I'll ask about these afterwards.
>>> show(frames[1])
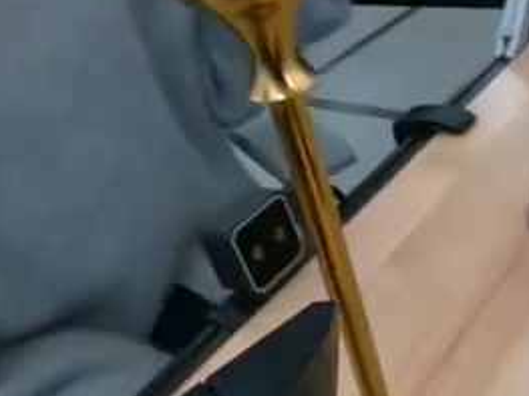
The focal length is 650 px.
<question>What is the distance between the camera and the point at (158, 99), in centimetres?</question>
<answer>around 45.3 centimeters</answer>
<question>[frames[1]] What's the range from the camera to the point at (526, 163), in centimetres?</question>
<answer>around 42.0 centimeters</answer>
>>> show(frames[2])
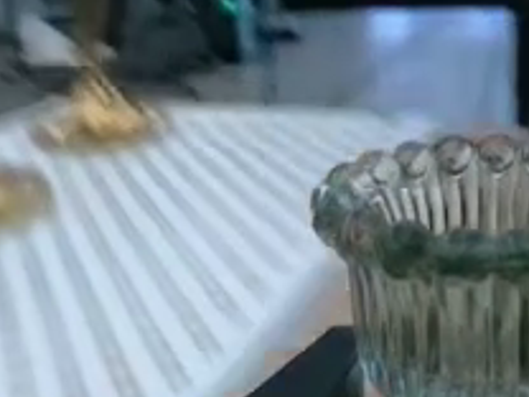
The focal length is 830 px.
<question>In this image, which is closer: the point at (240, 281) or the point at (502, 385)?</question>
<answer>the point at (502, 385)</answer>
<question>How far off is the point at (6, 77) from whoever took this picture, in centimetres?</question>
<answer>around 468.6 centimeters</answer>
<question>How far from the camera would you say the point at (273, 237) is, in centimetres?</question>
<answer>around 28.0 centimeters</answer>
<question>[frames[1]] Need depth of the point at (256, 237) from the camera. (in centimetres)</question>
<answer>around 36.8 centimeters</answer>
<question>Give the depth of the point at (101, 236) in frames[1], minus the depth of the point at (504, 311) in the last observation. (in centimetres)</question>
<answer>34.2 centimeters</answer>
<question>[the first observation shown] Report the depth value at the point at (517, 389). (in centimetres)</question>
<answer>around 27.8 centimeters</answer>
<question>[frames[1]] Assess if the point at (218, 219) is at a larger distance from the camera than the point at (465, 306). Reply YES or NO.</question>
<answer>YES</answer>
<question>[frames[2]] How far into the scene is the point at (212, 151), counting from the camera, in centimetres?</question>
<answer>around 37.5 centimeters</answer>
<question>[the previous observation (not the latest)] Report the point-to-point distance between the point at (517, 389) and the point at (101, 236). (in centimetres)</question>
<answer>around 26.6 centimeters</answer>
